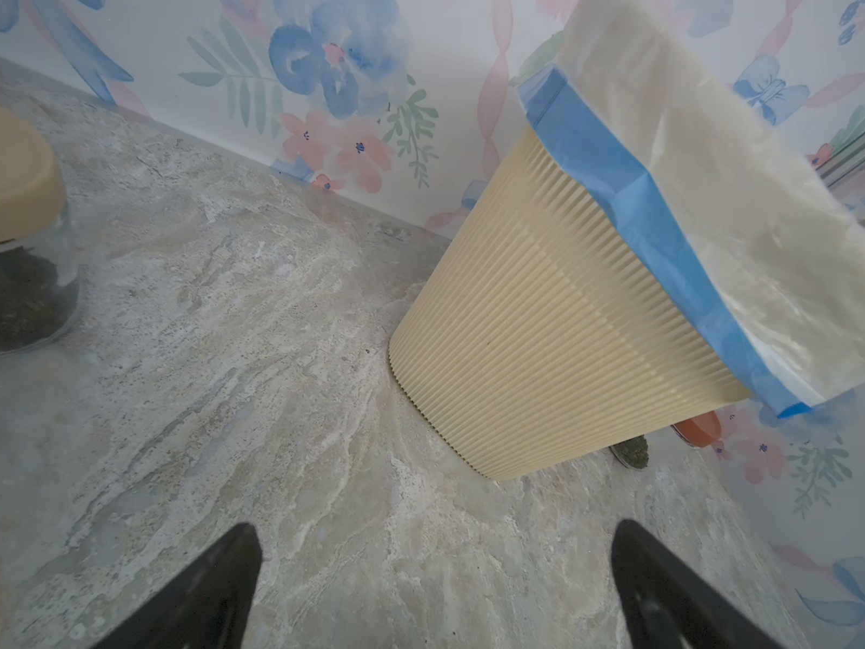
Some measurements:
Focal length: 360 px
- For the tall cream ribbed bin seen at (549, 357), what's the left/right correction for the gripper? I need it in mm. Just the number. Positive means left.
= -79
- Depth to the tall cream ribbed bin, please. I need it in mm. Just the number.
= 252
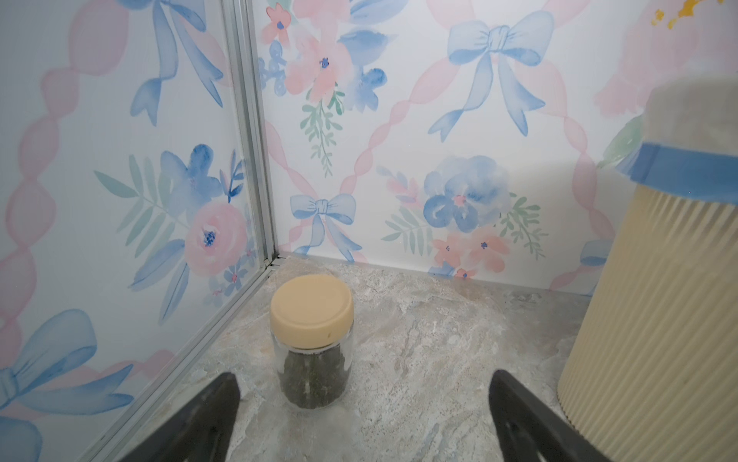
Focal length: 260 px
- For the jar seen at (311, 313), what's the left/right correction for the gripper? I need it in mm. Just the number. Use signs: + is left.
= +48
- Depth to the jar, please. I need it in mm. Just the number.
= 239
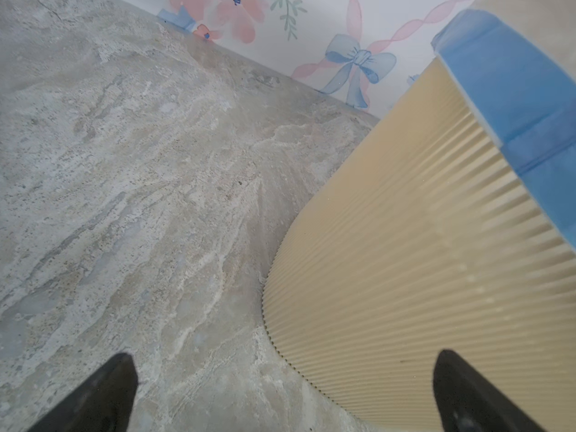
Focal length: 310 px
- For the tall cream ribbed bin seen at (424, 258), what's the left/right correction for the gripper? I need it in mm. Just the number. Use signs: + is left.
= -69
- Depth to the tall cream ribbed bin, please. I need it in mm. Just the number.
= 153
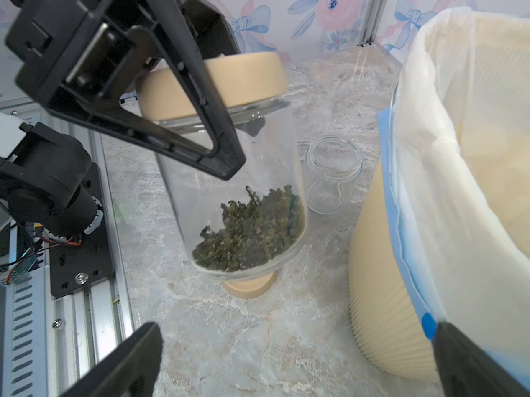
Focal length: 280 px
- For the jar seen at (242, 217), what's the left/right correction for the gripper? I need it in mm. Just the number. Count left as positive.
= +36
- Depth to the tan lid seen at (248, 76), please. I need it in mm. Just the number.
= 139
